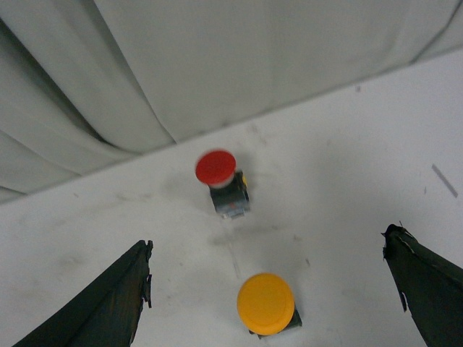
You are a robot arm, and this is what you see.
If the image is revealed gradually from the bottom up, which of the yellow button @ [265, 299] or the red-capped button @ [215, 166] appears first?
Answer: the yellow button
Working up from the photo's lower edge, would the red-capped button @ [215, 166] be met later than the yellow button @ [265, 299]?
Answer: yes
